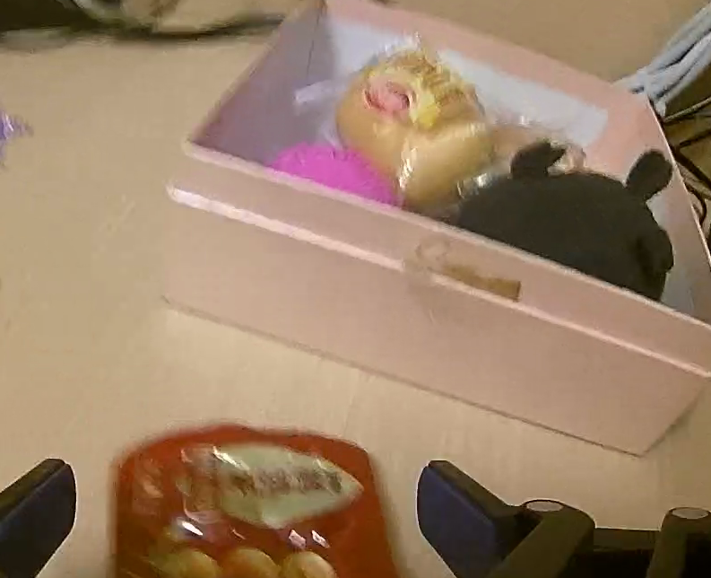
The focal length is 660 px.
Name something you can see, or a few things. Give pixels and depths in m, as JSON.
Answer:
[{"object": "pink box", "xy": [413, 290], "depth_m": 0.218}, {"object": "red snack pouch", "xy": [256, 547], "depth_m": 0.168}]

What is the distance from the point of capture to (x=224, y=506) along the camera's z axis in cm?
17.5

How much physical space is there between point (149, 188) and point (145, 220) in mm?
23

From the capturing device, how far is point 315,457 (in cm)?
19.7

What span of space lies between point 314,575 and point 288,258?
0.102m

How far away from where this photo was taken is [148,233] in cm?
27.0

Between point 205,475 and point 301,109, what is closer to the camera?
point 205,475

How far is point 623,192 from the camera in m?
0.239

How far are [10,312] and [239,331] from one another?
0.285 feet

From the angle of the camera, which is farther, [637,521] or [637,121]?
[637,121]

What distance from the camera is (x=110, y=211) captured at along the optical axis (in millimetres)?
274

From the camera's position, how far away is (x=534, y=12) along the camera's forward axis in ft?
1.292

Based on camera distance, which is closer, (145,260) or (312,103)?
(145,260)

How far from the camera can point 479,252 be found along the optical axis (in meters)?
0.206

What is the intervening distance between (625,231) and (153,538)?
0.189m

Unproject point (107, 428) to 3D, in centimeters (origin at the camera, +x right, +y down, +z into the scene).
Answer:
(-7.9, 4.5, 20.0)

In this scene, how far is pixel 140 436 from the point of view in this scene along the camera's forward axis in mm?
201

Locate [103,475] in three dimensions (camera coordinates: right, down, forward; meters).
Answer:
(-0.076, 0.057, 0.188)
